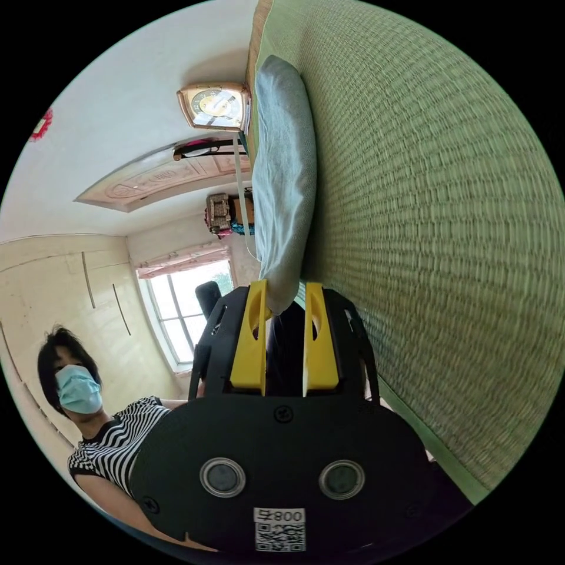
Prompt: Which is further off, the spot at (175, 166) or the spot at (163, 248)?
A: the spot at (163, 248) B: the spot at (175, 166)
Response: A

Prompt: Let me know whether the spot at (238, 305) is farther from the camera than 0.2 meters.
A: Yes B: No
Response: B

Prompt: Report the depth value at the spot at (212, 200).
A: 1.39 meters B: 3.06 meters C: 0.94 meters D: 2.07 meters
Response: D

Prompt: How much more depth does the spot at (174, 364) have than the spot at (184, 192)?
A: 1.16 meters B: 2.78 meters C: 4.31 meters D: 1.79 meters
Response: D

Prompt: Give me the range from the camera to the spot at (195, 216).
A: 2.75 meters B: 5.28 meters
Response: A

